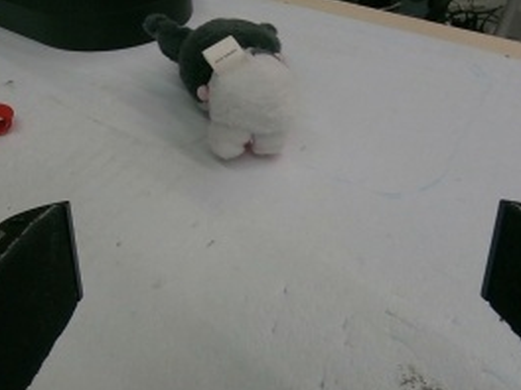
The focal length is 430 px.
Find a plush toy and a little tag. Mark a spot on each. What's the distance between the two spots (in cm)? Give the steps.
Plush toy: pixel (245, 91), depth ≈ 21.6 cm
Little tag: pixel (223, 54), depth ≈ 21.7 cm
Gap in the image plane ≈ 2.2 cm
Depth gap = 21.7 - 21.6 = 0.1 cm
Distance = sqrt(gap in the image plane^2 + depth gap^2) = sqrt(2.2^2 + 0.1^2) = 2.2 cm
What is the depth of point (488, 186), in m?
0.229
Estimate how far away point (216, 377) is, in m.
0.160
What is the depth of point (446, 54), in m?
0.335
